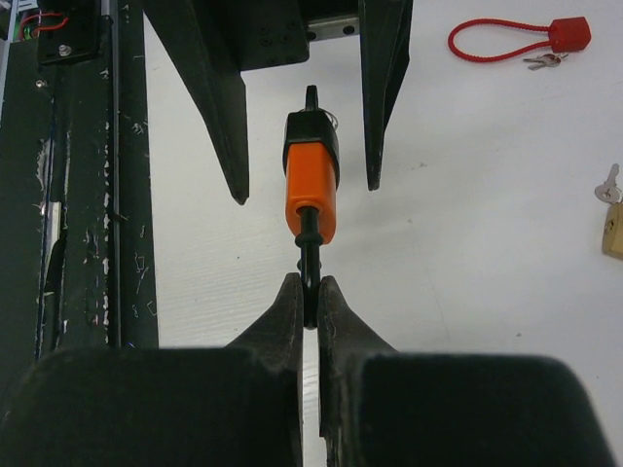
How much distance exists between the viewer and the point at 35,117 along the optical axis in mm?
417

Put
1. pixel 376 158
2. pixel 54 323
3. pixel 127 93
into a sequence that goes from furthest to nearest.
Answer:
1. pixel 127 93
2. pixel 54 323
3. pixel 376 158

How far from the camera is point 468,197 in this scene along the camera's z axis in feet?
1.159

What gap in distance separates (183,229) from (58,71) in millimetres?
269

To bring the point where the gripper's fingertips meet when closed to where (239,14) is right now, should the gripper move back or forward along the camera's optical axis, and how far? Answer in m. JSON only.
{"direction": "forward", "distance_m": 0.023}

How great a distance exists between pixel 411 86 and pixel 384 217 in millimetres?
158

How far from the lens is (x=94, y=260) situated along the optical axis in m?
0.354

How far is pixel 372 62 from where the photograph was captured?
147mm

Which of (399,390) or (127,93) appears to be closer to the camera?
(399,390)

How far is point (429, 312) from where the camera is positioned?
31.8 cm

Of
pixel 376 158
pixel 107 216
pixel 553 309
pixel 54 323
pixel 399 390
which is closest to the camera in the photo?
pixel 399 390

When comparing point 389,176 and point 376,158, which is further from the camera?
point 389,176

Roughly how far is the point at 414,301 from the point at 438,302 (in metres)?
0.020

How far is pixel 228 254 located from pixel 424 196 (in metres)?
0.190

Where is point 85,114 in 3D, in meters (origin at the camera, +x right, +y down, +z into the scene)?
(-0.255, -0.138, 0.419)

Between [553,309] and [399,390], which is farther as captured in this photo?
[553,309]

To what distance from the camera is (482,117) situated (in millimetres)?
385

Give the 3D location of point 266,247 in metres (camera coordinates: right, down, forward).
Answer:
(-0.044, 0.009, 0.349)

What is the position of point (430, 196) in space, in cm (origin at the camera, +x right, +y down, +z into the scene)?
(10.8, -3.9, 35.6)

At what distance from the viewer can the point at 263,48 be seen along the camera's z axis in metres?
0.192

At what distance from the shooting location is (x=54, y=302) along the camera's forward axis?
0.341 metres

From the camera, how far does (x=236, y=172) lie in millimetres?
175

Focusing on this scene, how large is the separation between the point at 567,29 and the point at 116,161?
1.629 ft

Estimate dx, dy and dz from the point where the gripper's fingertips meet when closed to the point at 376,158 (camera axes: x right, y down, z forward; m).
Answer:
(0.027, -0.053, 0.016)

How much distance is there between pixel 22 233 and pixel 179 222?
0.506 feet

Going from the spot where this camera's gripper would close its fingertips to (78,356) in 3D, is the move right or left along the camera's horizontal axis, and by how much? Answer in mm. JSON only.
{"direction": "left", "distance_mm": 21}

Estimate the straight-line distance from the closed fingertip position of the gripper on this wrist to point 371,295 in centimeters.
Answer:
18.6
